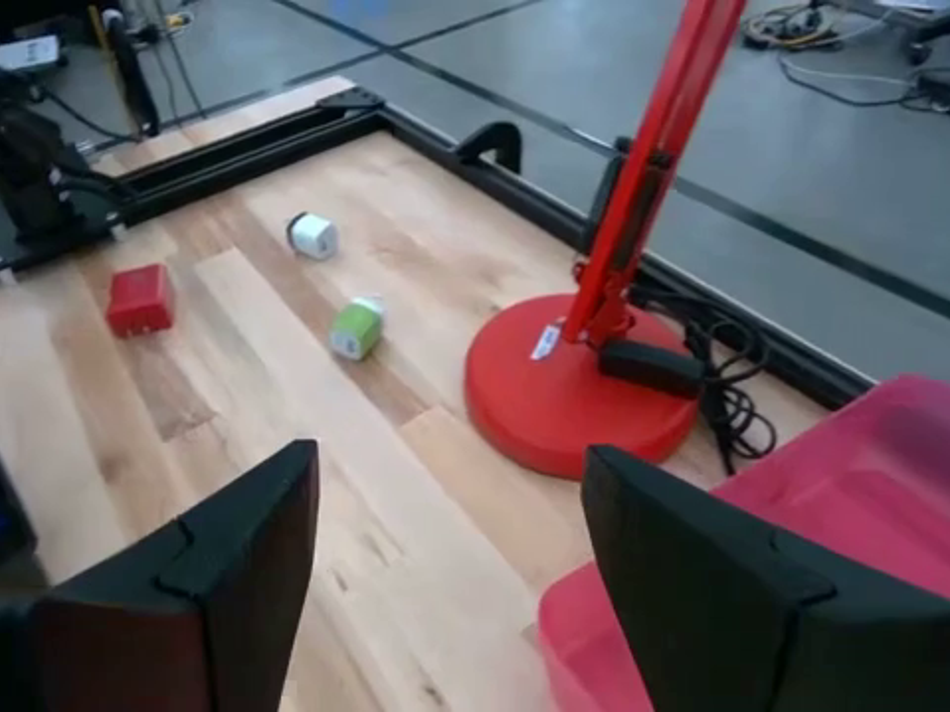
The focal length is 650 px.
Check whether the small red block measures more than 2 cm from side to side.
A: Yes B: No
A
